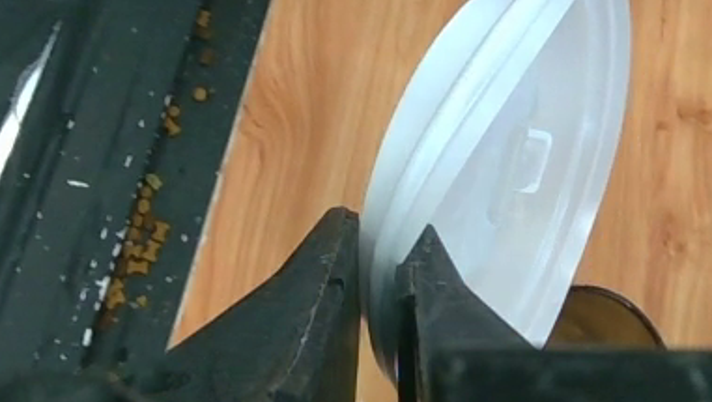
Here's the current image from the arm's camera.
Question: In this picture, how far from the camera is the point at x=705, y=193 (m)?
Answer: 0.500 m.

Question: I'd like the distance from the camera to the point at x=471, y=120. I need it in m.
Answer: 0.122 m.

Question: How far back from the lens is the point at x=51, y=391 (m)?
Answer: 0.036 m.

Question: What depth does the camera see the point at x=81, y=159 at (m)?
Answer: 0.394 m.

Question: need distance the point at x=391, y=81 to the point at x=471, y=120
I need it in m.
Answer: 0.334 m.

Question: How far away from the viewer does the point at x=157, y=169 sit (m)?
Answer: 0.412 m.

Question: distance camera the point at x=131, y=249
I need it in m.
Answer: 0.400 m.

